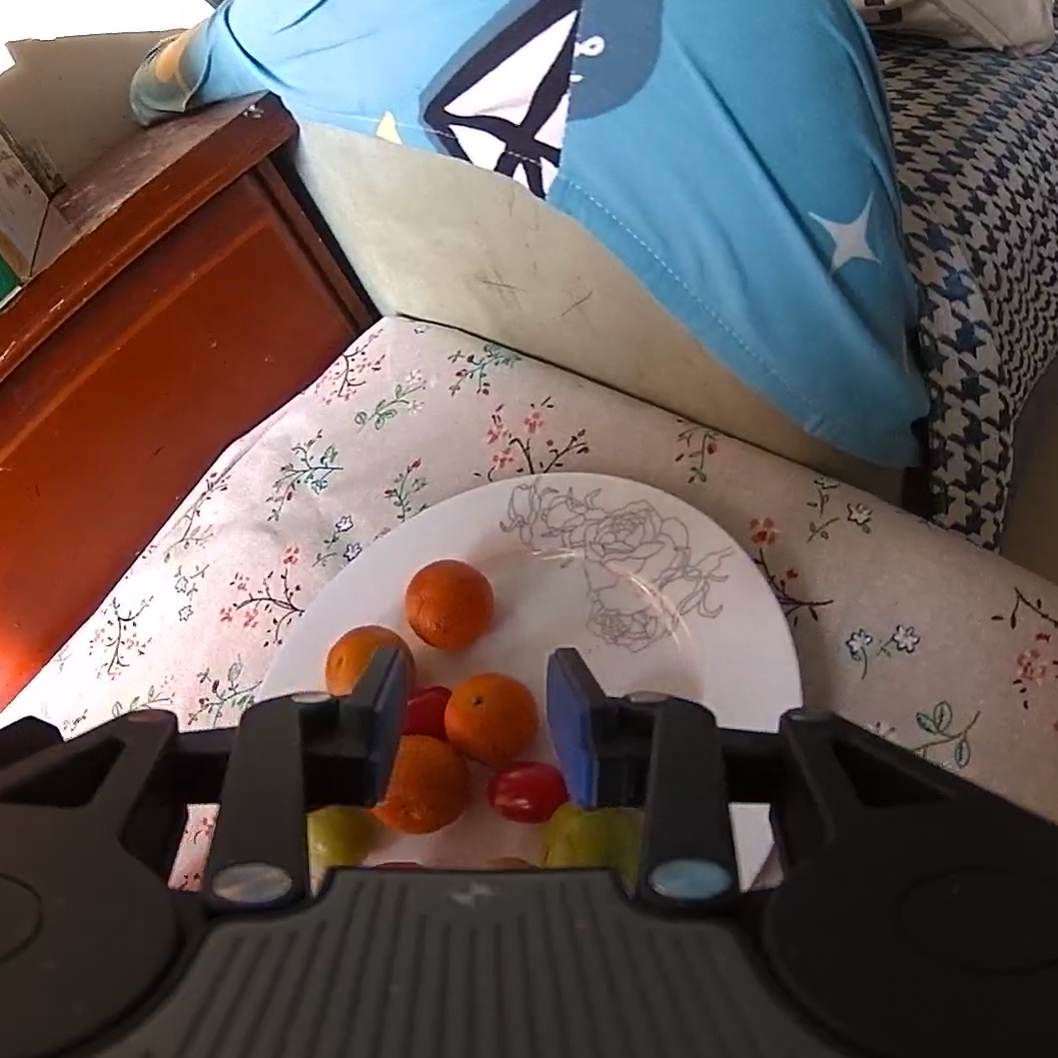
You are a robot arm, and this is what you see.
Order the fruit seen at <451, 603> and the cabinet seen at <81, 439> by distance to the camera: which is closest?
The closer one is the fruit.
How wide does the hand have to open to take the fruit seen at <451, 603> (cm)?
Just about 3.3 cm.
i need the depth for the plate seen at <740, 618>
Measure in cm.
21.6 cm from the camera.
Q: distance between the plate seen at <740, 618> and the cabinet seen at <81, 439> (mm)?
Just about 343 mm.
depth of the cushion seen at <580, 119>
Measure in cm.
I'd say 20.2 cm.
